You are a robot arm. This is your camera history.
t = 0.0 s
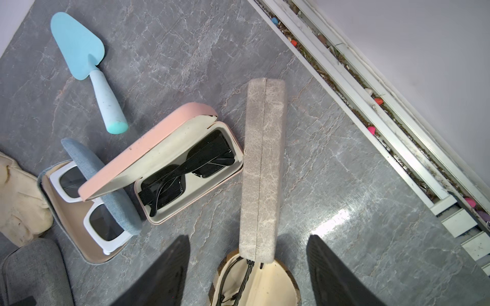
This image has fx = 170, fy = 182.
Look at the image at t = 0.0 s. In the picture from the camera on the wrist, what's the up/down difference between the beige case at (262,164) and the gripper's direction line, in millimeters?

7 mm up.

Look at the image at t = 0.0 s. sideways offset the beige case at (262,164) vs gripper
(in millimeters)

14 mm right.

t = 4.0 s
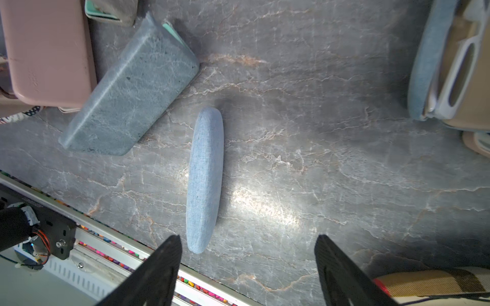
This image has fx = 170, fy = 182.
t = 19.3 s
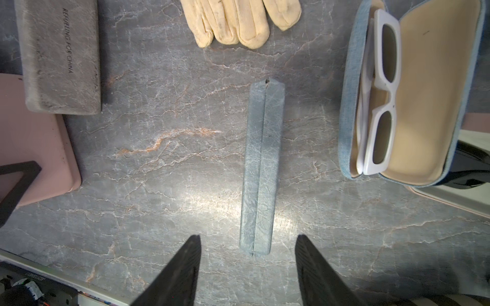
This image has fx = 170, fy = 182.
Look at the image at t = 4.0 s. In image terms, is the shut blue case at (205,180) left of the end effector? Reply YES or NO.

YES.

